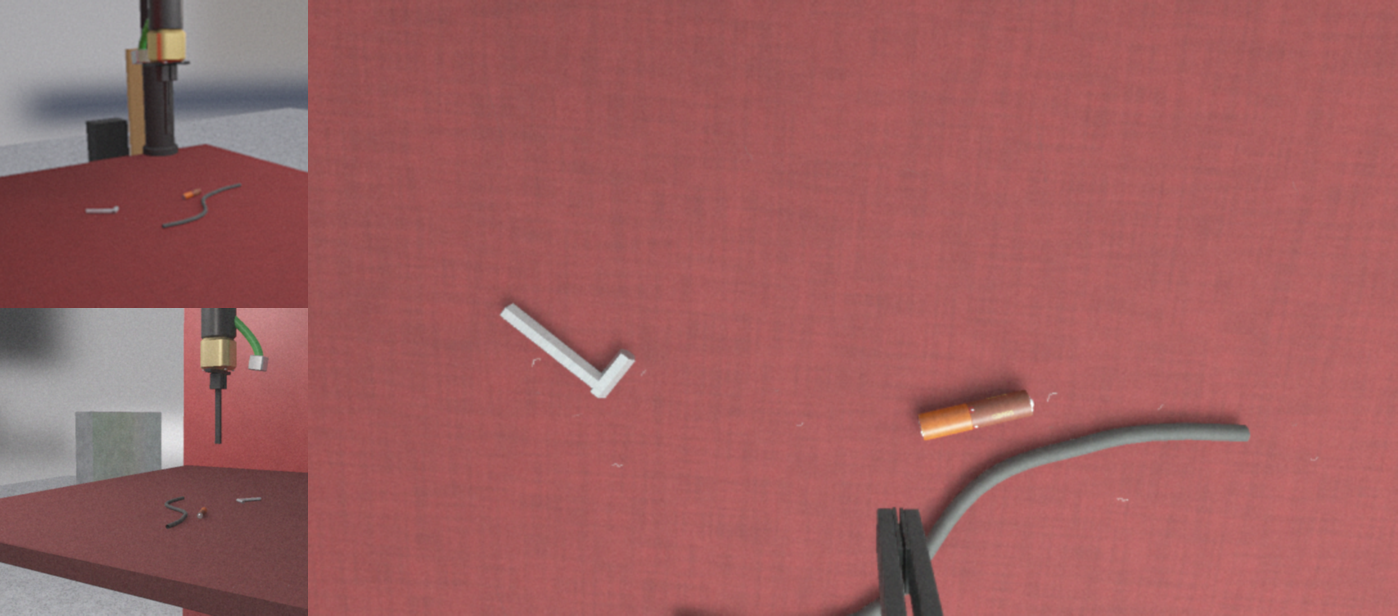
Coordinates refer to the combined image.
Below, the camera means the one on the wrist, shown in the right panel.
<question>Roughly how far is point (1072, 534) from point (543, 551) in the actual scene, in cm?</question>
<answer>22.5 cm</answer>
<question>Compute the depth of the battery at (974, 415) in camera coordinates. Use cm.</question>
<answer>23.0 cm</answer>
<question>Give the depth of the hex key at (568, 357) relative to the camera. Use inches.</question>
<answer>9.2 in</answer>
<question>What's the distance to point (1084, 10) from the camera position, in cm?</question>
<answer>21.9 cm</answer>
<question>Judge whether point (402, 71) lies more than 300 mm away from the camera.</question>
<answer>No</answer>
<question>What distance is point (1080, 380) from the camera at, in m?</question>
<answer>0.238 m</answer>
